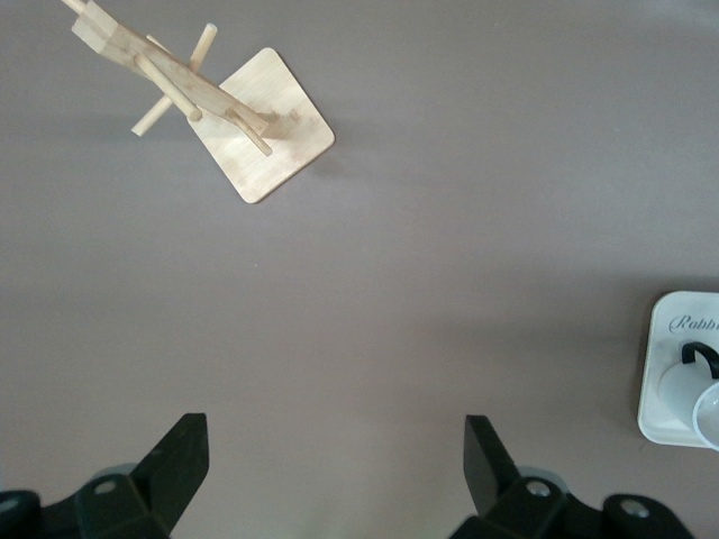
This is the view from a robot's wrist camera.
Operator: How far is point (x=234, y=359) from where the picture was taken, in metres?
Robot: Depth: 0.674 m.
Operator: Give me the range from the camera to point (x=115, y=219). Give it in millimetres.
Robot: That's 666 mm.
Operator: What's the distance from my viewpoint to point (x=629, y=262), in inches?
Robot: Close to 23.5 in.
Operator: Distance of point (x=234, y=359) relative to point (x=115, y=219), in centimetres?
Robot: Roughly 28.4 cm in a straight line.
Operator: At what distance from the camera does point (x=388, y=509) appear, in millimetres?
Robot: Somewhere near 680 mm.
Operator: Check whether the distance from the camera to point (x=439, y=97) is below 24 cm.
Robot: no
